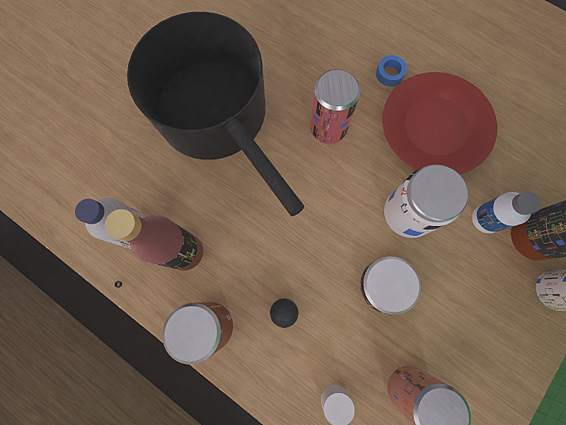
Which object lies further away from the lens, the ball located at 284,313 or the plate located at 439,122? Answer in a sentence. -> The plate is farther.
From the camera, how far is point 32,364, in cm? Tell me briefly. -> 85.0 cm, roughly.
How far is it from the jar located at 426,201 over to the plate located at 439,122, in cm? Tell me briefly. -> Roughly 22.6 cm.
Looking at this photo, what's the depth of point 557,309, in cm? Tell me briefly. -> About 54.3 cm from the camera.
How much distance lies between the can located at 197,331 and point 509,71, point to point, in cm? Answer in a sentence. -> My estimate is 68.1 cm.
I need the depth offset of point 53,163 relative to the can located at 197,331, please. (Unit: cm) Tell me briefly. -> 17.4 cm farther.
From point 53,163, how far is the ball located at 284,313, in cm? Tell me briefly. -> approx 47.3 cm
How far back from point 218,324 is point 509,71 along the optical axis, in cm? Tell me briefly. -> 19.3 cm more distance.
